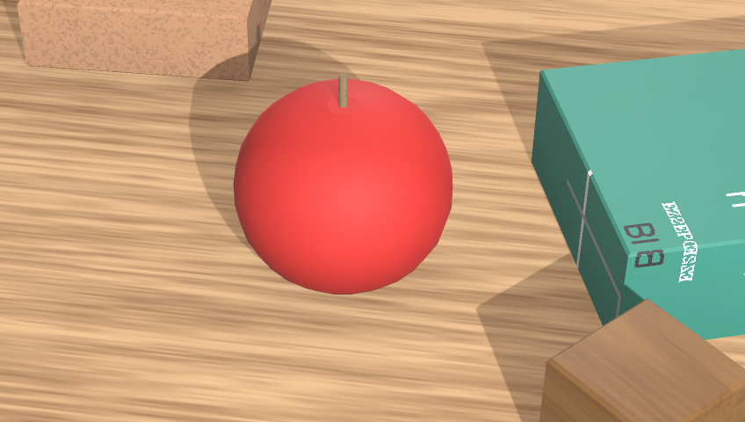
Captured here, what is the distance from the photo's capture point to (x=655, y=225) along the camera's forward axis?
17.82 inches

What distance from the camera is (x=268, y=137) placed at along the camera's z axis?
1.502 ft

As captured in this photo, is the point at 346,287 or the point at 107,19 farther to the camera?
the point at 107,19

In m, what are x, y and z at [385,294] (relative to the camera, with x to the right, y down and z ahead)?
(0.004, 0.025, 0.485)

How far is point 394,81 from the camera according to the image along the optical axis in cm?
56.9

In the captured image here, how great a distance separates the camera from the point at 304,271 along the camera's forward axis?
0.459m

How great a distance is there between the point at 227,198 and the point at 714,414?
0.181 metres

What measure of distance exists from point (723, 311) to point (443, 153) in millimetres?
91

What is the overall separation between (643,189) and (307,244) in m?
0.097

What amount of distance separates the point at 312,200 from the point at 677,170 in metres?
0.108

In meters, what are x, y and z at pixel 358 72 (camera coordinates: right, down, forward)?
(-0.005, -0.048, 0.572)

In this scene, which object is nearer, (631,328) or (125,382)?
(631,328)

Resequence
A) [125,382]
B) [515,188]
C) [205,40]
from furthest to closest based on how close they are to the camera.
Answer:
[205,40] → [515,188] → [125,382]

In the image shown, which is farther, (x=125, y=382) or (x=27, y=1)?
(x=27, y=1)

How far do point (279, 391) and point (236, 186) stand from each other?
0.060m

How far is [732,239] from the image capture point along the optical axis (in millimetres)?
448

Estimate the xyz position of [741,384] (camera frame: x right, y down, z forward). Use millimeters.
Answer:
(92, 43, 408)

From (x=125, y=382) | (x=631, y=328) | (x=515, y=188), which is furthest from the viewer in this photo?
(x=515, y=188)

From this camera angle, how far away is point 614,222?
454mm

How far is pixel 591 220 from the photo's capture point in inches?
18.64

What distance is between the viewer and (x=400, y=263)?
461 millimetres

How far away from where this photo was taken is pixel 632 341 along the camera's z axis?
1.372 feet

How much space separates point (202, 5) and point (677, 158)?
0.175 meters
